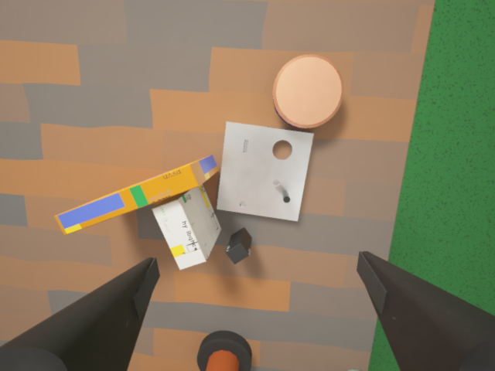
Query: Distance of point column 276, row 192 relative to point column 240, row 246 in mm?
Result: 90
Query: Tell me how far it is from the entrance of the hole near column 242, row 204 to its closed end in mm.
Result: 5
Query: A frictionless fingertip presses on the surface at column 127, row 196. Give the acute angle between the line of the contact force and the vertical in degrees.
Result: 0
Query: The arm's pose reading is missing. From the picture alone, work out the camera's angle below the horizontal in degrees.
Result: 77
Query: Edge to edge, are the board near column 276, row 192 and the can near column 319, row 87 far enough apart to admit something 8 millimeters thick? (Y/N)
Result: N
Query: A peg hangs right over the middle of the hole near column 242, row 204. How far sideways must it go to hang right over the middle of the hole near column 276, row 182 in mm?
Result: 57
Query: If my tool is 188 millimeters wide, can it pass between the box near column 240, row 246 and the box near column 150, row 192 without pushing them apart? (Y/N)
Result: N
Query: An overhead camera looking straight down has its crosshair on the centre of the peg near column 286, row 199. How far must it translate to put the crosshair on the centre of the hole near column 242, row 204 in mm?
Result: 62
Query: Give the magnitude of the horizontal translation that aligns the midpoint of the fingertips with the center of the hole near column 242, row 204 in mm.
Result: 58
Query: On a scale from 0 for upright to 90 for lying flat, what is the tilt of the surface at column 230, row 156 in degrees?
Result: 90
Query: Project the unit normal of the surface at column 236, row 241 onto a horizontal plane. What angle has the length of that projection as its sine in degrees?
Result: 89
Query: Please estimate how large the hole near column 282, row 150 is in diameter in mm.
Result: 27
